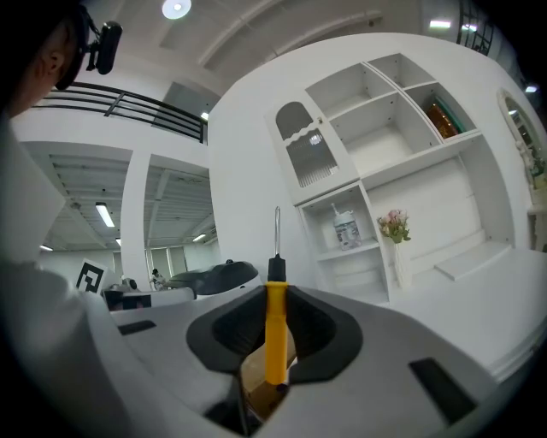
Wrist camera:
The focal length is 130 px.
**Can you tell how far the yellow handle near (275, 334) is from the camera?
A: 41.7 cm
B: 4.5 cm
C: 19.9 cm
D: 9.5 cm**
D: 9.5 cm

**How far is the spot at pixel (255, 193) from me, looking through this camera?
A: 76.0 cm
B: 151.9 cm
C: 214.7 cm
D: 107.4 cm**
D: 107.4 cm

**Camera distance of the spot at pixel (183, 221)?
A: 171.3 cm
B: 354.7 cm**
B: 354.7 cm

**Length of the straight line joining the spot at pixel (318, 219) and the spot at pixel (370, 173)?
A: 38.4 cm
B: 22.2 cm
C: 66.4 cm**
A: 38.4 cm

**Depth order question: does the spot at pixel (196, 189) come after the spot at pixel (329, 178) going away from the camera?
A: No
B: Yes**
B: Yes

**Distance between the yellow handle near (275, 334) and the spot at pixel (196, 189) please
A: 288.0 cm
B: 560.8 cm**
A: 288.0 cm

